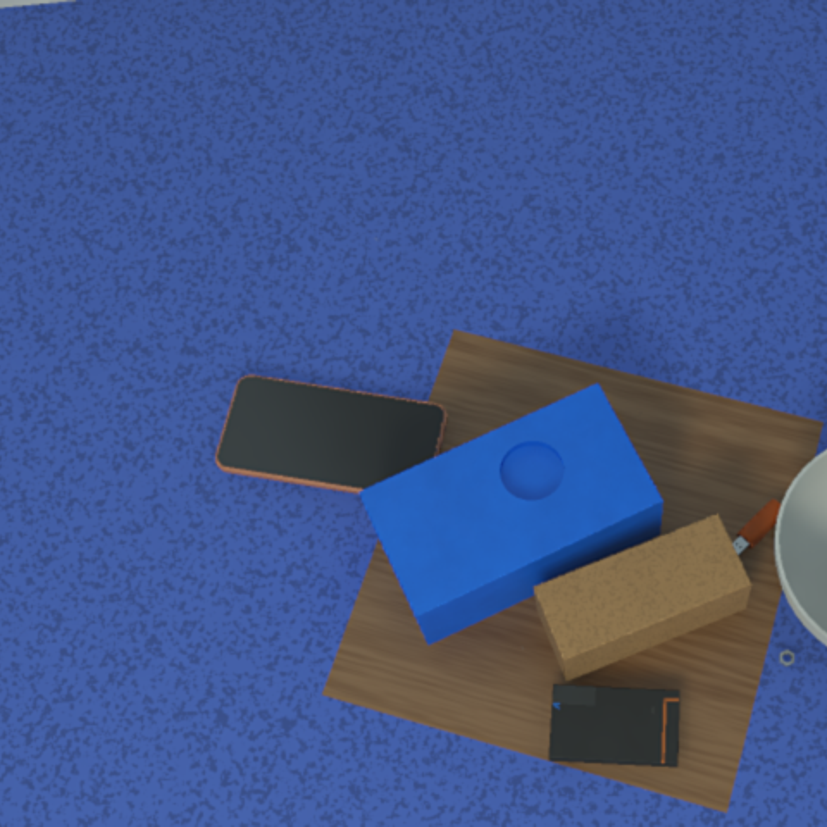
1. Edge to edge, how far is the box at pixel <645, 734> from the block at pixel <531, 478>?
6.6 cm.
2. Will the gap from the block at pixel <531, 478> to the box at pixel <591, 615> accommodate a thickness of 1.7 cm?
Nope.
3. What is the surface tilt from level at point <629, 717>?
0°.
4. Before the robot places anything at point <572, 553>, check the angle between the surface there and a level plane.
90°.
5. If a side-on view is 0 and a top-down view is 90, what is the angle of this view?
65°.
